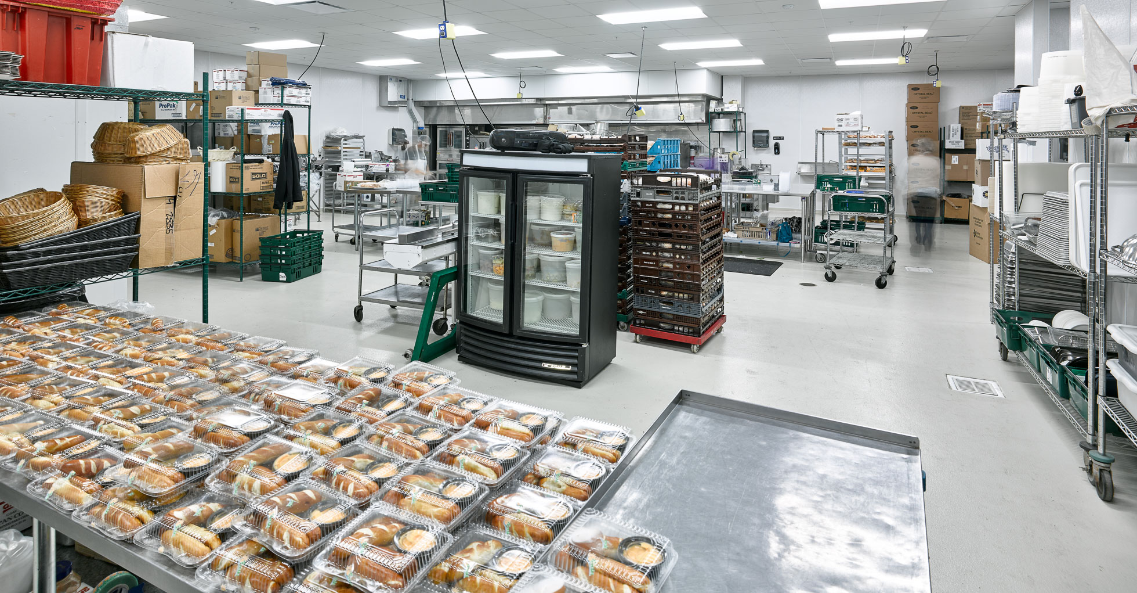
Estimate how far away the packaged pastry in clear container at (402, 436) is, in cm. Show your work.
Endpoints: (365, 437), (449, 427)
Real size ~ 19.7 cm
Apparent size = sqrt((449 - 365)**2 + (437 - 427)**2) = 85 px
Focal length ~ 670 px
Depth = focal length * real size / apparent size = 670 * 19.7 / 85 = 155.3 cm
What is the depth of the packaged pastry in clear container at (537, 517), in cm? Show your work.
Endpoints: (489, 502), (565, 526)
Real size ~ 15.3 cm
Apparent size = sqrt((565 - 489)**2 + (526 - 502)**2) = 80 px
Depth = focal length * real size / apparent size = 670 * 15.3 / 80 = 128.1 cm
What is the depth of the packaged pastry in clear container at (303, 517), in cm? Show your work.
Endpoints: (232, 524), (358, 510)
Real size ~ 23.5 cm
Apparent size = sqrt((358 - 232)**2 + (524 - 510)**2) = 127 px
Depth = focal length * real size / apparent size = 670 * 23.5 / 127 = 124.0 cm
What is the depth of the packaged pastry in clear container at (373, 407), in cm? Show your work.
Endpoints: (334, 406), (411, 395)
Real size ~ 20.5 cm
Apparent size = sqrt((411 - 334)**2 + (406 - 395)**2) = 78 px
Depth = focal length * real size / apparent size = 670 * 20.5 / 78 = 176.1 cm
